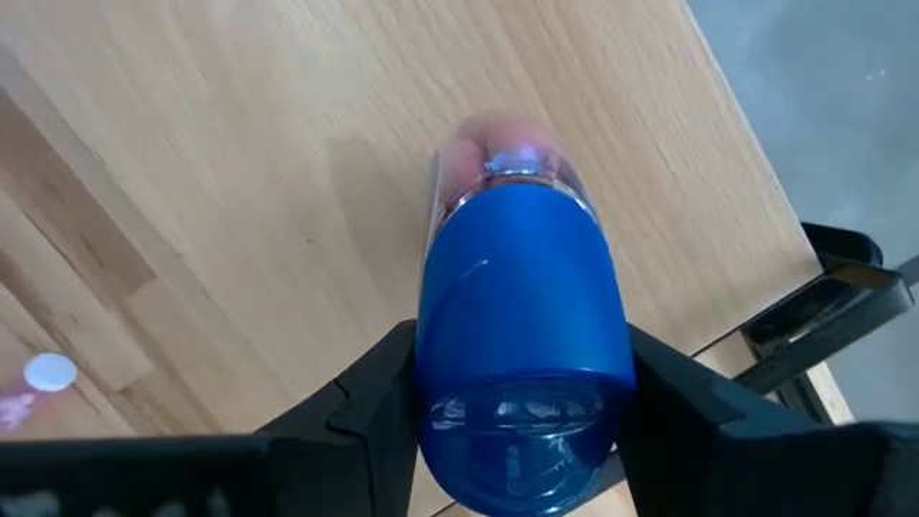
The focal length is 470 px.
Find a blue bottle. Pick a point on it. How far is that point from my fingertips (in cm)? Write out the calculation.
Where the fingertips would meet: pixel (513, 338), depth ≈ 10.9 cm
Blue bottle: pixel (524, 375), depth ≈ 7.5 cm
Ahead = object depth − fingertip depth = 7.5 − 10.9 = -3.4 cm
Right of the fingertips ≈ -0.1 cm
Down from the fingertips ≈ 0.0 cm
Total distance = √(ahead² + right² + down²) = √((-3.4)² + (-0.1)² + 0.0²) = 3.4 cm
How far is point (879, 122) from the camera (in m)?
1.143
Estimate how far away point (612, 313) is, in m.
0.085
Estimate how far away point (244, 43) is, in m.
0.152
